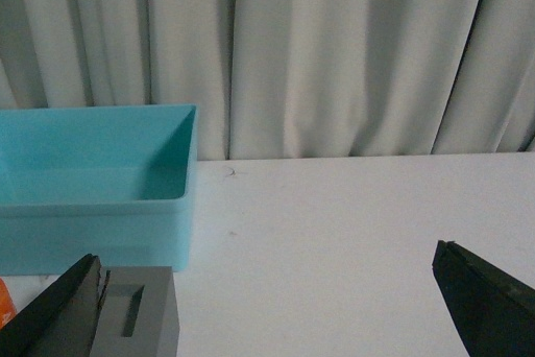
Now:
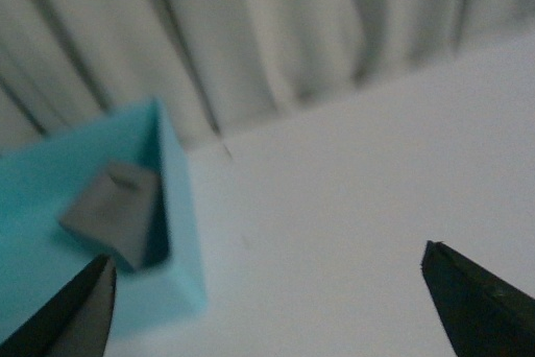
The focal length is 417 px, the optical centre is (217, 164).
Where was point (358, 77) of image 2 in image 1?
[353, 155]
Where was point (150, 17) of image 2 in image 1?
[215, 41]
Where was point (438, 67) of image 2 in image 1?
[418, 163]
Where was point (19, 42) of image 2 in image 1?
[113, 21]
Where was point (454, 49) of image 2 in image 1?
[433, 155]
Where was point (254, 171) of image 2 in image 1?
[252, 190]
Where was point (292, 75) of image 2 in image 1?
[303, 130]
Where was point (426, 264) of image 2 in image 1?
on the gripper
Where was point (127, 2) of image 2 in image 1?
[203, 24]
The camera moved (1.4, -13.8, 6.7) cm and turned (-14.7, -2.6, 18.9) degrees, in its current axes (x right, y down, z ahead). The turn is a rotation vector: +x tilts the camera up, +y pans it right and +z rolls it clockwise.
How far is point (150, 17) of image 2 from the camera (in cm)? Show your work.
In image 1: (215, 41)
Lens distortion: small
Without the rotation = (215, 41) rotated by (14.7, 2.6, -18.9) degrees = (171, -80)
Parallax in y = -80 - 17 = -97 px
Pixels from centre = -80 - 164 = -244 px
Depth = (focal length * move down - pixels from centre * move ahead) / parallax = (417 * (-13.8) - (-244) * 6.7) / (-97) = (-5754.6 - (-1634.8)) / (-97) = -4119.8 / (-97) = 42.5 cm
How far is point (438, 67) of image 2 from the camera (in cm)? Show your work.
In image 1: (418, 163)
Lens distortion: small
Without the rotation = (418, 163) rotated by (14.7, 2.6, -18.9) degrees = (423, -21)
Parallax in y = -21 - 67 = -88 px
Pixels from centre = -21 - 164 = -185 px
Depth = (focal length * move down - pixels from centre * move ahead) / parallax = (417 * (-13.8) - (-185) * 6.7) / (-88) = (-5754.6 - (-1239.5)) / (-88) = -4515.1 / (-88) = 51.3 cm
